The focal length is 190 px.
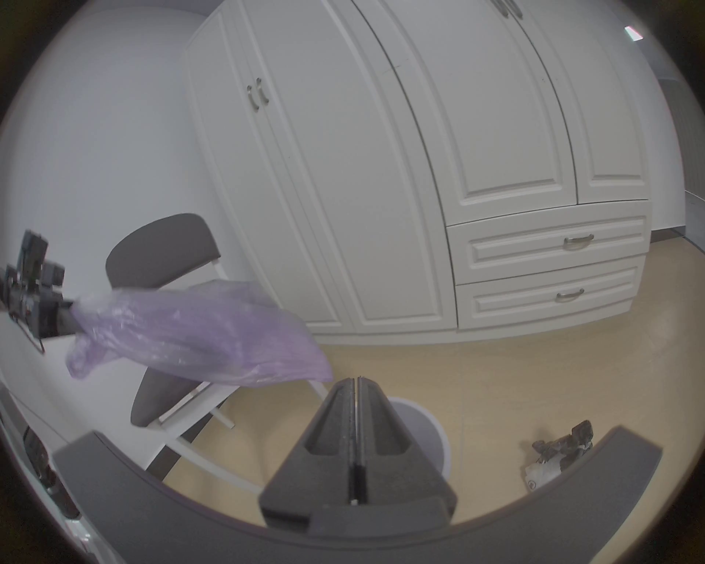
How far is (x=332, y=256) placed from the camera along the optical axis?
2.113ft

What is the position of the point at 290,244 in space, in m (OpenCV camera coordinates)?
(-0.229, -0.143, 0.677)

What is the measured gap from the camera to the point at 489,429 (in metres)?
0.348

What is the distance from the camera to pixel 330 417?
0.205 feet

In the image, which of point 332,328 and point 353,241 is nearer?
point 353,241

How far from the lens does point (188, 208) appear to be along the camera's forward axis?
0.655 m

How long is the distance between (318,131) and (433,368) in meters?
0.838

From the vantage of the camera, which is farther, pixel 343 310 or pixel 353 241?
pixel 343 310

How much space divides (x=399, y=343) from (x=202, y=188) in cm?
113.2

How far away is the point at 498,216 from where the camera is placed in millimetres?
403

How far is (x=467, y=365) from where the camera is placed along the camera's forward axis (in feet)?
1.812

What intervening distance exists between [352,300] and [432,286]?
294 mm

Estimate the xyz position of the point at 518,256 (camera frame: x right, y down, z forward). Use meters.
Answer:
(0.462, -0.073, 0.424)

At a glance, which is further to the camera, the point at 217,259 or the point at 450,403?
the point at 217,259

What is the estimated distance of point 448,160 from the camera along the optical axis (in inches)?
15.24

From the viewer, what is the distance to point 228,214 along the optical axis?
27.88 inches

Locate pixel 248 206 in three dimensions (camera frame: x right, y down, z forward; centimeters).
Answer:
(-40.8, -29.9, 65.5)

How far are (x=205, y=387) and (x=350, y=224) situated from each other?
54.1cm

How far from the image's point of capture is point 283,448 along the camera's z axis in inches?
18.89

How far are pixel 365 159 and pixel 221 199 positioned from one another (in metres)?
0.648

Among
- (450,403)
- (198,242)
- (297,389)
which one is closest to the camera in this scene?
(450,403)

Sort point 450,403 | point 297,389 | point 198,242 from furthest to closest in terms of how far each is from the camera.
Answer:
point 297,389 → point 198,242 → point 450,403

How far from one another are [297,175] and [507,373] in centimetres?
91.0
